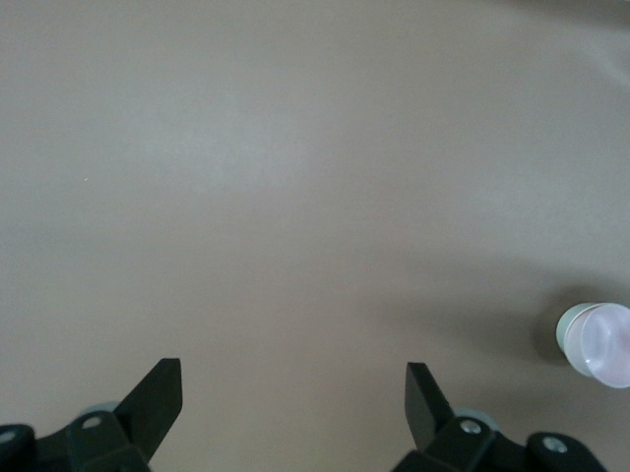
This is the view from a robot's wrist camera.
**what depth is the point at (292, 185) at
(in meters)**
0.628 m

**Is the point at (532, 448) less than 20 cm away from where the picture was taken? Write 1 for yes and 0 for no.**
1

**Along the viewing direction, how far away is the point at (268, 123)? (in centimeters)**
62.1 cm

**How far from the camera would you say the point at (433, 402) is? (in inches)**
4.7 in

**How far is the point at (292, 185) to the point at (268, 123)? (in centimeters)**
10.8 cm

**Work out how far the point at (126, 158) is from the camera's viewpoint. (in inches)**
25.3 in

